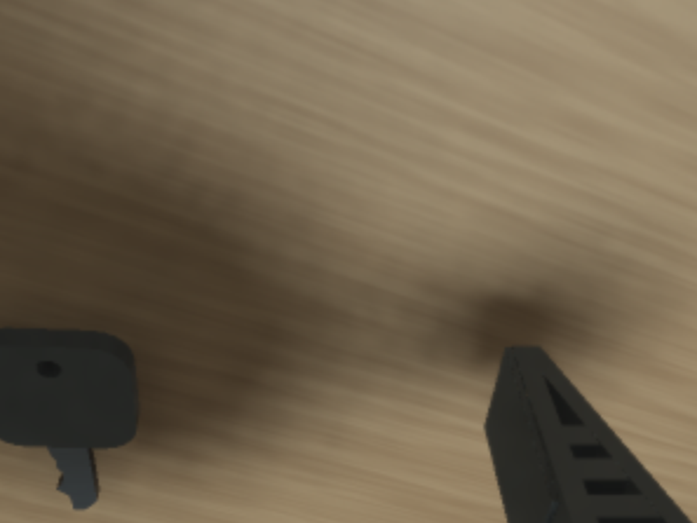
**Given the key @ (57, 397) and the point at (59, 505), return the one farther from the camera.**
point at (59, 505)

**The point at (66, 284) — depth (cm)? Just the number.**
11.2

**Does the point at (332, 493) or the point at (355, 247) sit farther from the camera?**
point at (332, 493)

**Does the point at (34, 329) sit beyond the 19 centimeters mark from the camera? Yes or no?**
No

**How far away does the point at (386, 240) sit from the point where this was shot (cm)? Just the number.**
11.1

**How long would a straight line from the point at (66, 284) to the point at (34, 329) be (cm)? Just the number.**
1.1

